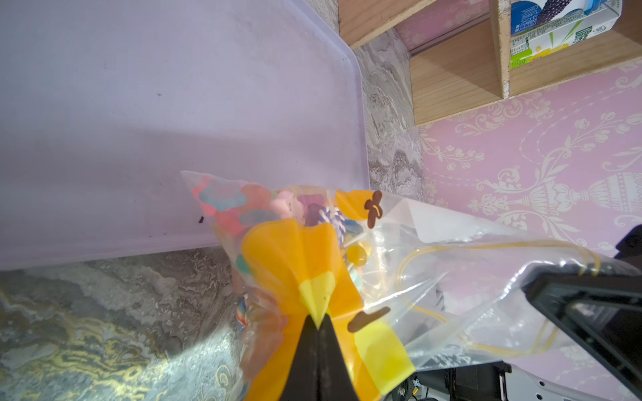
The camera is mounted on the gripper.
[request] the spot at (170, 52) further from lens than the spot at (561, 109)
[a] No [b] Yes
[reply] a
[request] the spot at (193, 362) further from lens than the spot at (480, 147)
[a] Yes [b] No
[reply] b
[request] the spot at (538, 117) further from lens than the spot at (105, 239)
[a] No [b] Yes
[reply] b
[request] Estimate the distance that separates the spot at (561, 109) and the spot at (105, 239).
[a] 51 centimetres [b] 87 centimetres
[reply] b
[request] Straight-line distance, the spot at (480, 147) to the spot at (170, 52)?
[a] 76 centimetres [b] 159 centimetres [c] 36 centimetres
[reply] a
